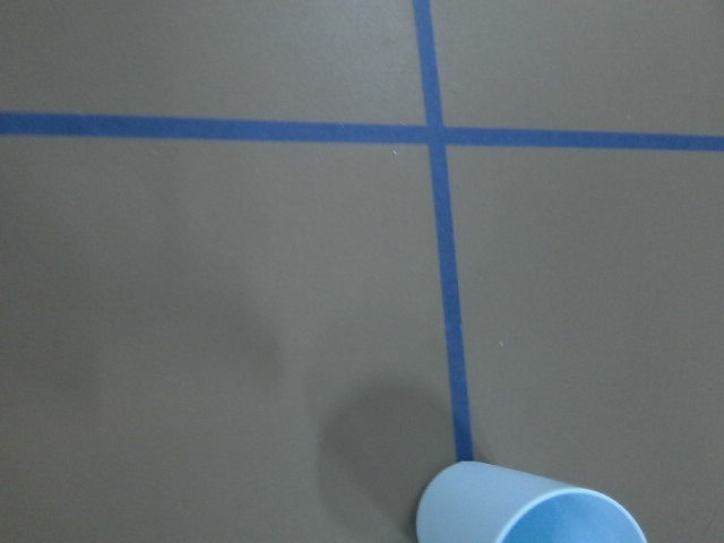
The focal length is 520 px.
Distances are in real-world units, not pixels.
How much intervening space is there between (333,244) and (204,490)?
0.129m

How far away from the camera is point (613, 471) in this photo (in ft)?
0.983

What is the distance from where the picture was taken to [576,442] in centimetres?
29.4

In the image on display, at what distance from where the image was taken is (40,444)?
0.222 m

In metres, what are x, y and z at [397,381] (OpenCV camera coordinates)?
(0.018, 0.055, 0.267)

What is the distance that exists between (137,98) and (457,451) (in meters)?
0.234

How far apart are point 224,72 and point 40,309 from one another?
0.136 m

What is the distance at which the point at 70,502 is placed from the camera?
224 mm

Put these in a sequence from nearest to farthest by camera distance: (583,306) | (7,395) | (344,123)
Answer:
1. (7,395)
2. (344,123)
3. (583,306)

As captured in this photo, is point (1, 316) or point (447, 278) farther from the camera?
point (447, 278)

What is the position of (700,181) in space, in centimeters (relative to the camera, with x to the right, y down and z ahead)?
(21.4, -5.8, 33.0)

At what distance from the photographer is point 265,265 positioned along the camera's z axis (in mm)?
253

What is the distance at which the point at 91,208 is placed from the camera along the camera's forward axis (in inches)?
9.19

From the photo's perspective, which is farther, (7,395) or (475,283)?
(475,283)

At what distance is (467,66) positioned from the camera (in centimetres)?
29.0

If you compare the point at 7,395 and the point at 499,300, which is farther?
the point at 499,300

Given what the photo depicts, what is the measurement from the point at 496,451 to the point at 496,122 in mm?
180

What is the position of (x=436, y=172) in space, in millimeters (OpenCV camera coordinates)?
(40, -54, 281)

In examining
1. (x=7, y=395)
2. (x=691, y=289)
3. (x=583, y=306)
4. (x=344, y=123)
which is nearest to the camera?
(x=7, y=395)

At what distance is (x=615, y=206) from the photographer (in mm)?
311

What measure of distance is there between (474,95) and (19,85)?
221 mm

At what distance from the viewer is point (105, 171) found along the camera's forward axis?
0.775 ft

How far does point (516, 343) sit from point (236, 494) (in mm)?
162
